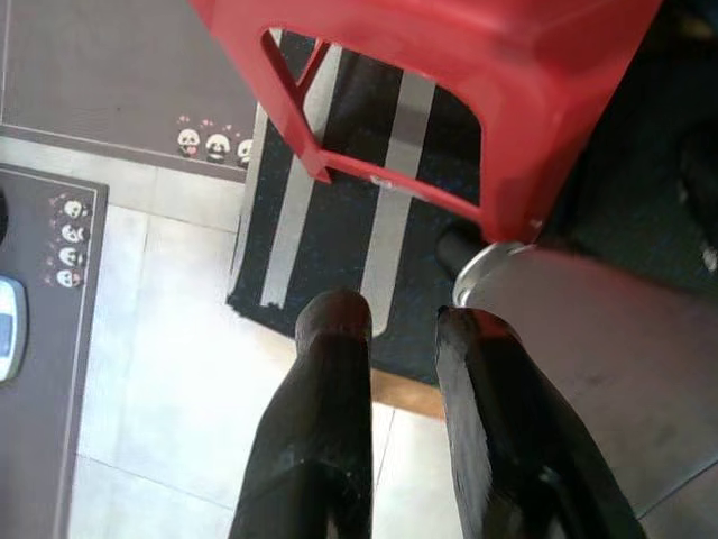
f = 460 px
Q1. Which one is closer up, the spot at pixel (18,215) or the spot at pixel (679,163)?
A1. the spot at pixel (679,163)

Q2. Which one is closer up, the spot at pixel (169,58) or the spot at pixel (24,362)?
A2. the spot at pixel (169,58)

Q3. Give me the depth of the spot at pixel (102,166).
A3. 75.9 cm

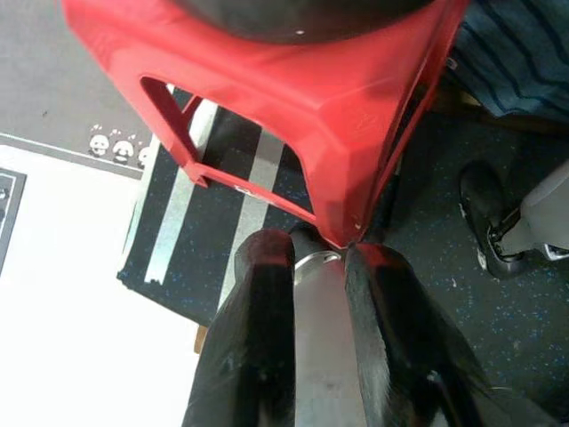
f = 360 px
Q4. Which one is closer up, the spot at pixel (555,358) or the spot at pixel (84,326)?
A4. the spot at pixel (555,358)

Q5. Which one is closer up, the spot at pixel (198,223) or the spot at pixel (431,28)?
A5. the spot at pixel (431,28)

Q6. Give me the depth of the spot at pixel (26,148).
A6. 74.0 cm

